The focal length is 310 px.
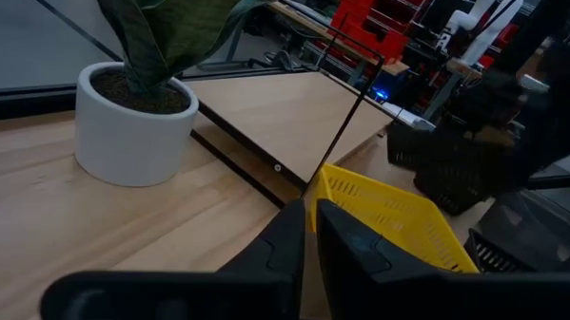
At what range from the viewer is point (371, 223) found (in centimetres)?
36.4

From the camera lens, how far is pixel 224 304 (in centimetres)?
3.4

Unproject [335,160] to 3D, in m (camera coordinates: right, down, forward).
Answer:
(0.062, 0.000, 0.381)

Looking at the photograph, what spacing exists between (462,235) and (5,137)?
1.801ft

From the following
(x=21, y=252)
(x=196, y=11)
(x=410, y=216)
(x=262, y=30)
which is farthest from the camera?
(x=262, y=30)

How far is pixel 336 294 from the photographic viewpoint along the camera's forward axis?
83 millimetres

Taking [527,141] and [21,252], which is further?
[527,141]

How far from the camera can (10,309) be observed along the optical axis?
0.539 ft

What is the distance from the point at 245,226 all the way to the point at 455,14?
2.39m

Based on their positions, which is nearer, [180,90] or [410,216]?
[180,90]

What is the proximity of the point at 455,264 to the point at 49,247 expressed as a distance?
0.34m

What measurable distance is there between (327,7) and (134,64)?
9.050ft

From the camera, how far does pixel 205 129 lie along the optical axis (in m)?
0.39

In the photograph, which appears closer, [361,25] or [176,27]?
[176,27]

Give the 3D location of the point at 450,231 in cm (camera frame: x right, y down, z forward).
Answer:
(17.6, 7.6, 32.3)

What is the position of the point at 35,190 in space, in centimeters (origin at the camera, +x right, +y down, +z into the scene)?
(-18.0, 2.2, 22.1)

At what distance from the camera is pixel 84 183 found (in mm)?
245

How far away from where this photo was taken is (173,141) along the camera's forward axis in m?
0.27

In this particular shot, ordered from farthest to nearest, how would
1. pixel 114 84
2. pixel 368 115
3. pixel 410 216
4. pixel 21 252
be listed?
1. pixel 368 115
2. pixel 410 216
3. pixel 114 84
4. pixel 21 252

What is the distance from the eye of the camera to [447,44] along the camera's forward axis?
2.13 meters

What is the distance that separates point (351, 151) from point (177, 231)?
0.27 meters

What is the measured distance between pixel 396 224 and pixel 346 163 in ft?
0.47

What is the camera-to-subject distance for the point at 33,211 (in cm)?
21.0
